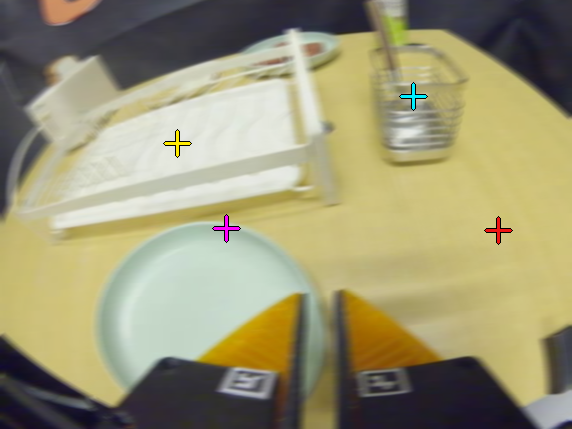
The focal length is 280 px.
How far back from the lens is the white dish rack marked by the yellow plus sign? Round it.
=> approx. 37 centimeters
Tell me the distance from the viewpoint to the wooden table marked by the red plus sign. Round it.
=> approx. 19 centimeters
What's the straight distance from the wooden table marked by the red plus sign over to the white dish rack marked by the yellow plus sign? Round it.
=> approx. 40 centimeters
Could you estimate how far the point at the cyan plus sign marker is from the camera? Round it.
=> approx. 21 centimeters
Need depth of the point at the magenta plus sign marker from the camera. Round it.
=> approx. 22 centimeters
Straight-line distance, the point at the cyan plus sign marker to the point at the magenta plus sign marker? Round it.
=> approx. 21 centimeters
